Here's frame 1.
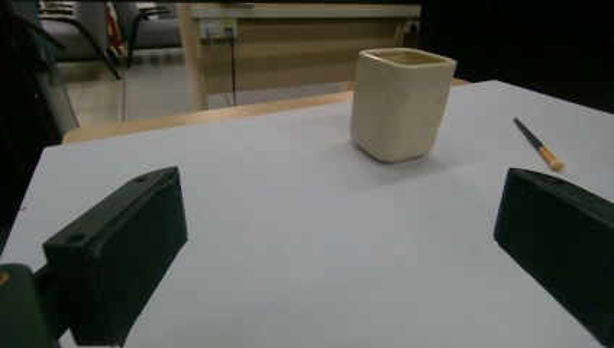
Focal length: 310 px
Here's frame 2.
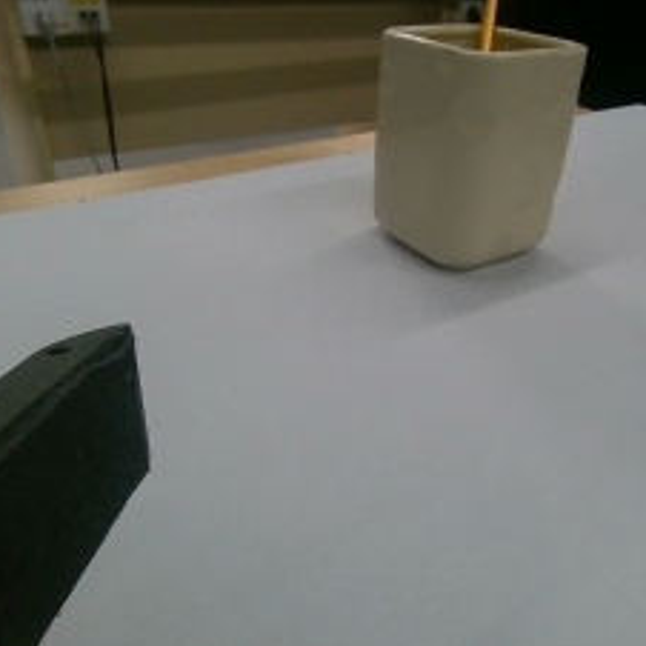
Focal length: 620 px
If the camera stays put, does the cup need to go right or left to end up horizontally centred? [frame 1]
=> Left
